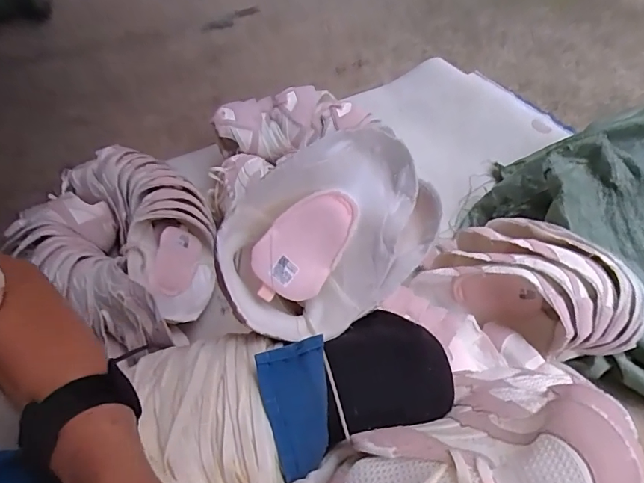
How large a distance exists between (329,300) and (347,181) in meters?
0.13

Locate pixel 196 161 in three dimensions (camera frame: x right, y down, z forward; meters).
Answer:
(-0.313, -0.202, 1.130)

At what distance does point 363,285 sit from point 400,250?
0.05m

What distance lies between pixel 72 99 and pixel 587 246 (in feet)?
4.61

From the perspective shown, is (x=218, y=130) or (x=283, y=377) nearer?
(x=283, y=377)

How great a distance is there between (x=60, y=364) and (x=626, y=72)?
1.53 m

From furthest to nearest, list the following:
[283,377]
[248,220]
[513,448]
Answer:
[248,220] > [283,377] > [513,448]

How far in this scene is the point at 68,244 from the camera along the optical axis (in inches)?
33.33

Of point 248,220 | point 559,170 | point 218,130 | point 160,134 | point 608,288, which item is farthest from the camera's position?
point 160,134

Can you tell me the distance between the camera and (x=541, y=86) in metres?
1.28

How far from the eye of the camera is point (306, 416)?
372 millimetres

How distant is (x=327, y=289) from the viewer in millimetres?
479

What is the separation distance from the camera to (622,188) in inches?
30.54

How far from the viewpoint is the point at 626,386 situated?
76.8 cm

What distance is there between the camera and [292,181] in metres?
0.44

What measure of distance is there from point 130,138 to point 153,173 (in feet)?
1.47

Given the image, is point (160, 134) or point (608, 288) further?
point (160, 134)

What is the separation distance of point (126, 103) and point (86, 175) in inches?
18.47

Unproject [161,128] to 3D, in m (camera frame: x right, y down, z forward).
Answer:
(-0.458, -0.324, 1.289)

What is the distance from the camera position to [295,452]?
0.37 metres

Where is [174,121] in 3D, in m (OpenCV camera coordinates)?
(-0.419, -0.341, 1.280)

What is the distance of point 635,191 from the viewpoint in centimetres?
77.5

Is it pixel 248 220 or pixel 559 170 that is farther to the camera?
pixel 559 170
